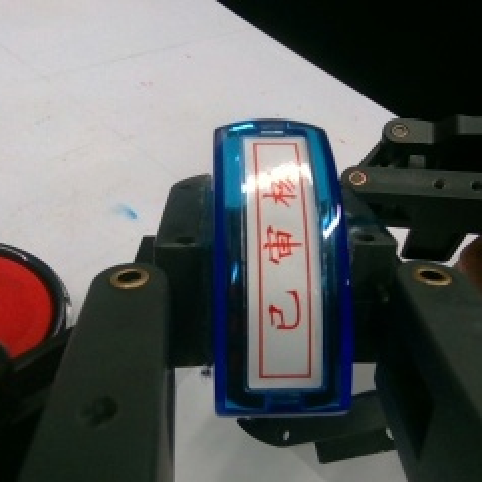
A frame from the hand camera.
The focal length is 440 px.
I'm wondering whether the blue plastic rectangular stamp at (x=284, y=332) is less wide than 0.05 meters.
Yes

